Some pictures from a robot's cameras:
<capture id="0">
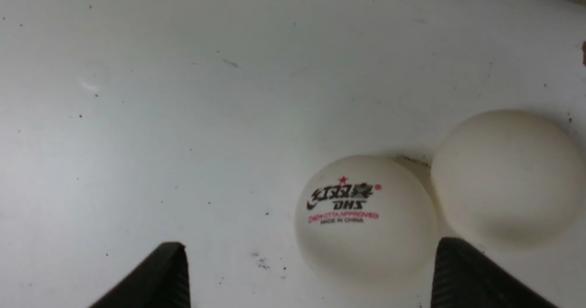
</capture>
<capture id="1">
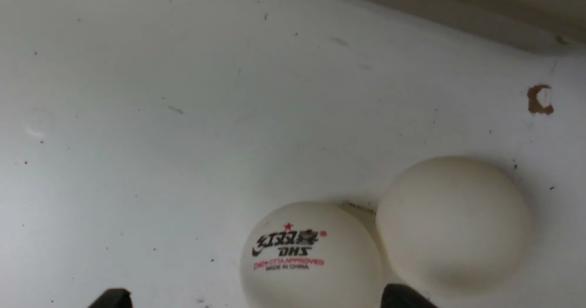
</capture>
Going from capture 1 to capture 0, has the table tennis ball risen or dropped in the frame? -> risen
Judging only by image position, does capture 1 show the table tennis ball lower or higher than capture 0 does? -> lower
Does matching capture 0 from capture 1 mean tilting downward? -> yes
